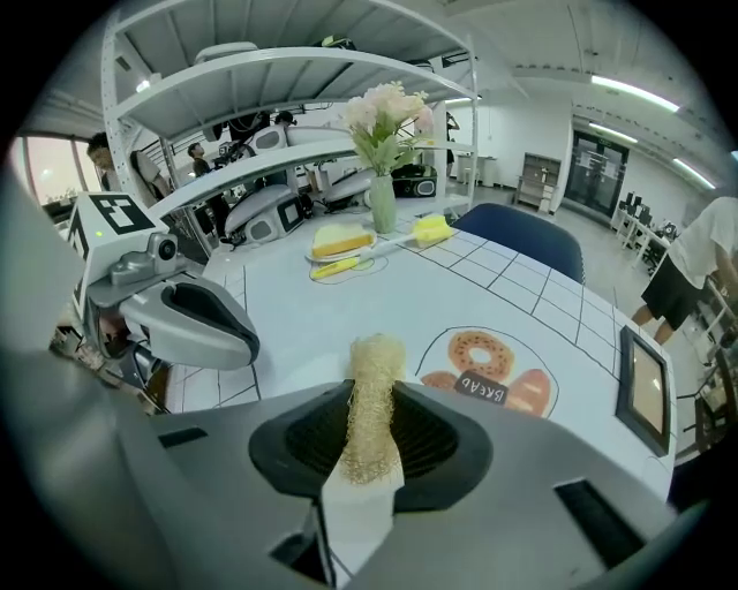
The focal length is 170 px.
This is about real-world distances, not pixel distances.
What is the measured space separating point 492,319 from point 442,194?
1537mm

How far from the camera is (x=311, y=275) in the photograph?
295 millimetres

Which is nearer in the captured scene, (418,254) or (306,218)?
(418,254)

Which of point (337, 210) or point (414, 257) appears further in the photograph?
point (337, 210)

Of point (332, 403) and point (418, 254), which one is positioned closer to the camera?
point (332, 403)

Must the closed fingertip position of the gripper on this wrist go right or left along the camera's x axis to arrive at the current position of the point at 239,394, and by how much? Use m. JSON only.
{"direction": "left", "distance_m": 0.138}

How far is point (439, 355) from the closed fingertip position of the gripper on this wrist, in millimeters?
91

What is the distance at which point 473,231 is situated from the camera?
1.197 ft

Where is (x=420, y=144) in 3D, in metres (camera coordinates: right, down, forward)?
(0.257, -0.854, 0.770)

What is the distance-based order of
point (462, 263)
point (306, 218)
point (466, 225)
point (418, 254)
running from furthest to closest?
1. point (306, 218)
2. point (466, 225)
3. point (418, 254)
4. point (462, 263)

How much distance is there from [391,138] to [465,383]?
1.150ft

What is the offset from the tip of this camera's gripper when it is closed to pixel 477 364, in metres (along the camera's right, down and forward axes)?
(0.107, 0.012, 0.041)

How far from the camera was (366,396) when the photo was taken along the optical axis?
93 millimetres

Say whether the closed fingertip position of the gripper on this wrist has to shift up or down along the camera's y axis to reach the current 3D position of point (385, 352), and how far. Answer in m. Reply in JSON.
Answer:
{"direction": "up", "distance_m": 0.018}

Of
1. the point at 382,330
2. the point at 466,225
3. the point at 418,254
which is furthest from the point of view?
the point at 466,225

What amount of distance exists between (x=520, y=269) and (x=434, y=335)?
0.218 m

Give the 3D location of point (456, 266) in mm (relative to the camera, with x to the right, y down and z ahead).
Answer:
(134, -51, 268)

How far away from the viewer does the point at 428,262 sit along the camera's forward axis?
0.936 feet

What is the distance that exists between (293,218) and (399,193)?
0.831 meters

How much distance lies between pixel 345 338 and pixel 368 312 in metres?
0.044

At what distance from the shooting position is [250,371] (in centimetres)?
16.6

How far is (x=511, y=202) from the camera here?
3060 millimetres

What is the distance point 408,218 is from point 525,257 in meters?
0.306

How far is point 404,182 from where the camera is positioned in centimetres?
115.6

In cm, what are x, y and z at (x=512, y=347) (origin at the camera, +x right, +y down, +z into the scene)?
(14.6, 5.3, 15.3)

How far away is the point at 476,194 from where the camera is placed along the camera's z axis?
10.210ft

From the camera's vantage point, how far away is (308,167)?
3.661 metres
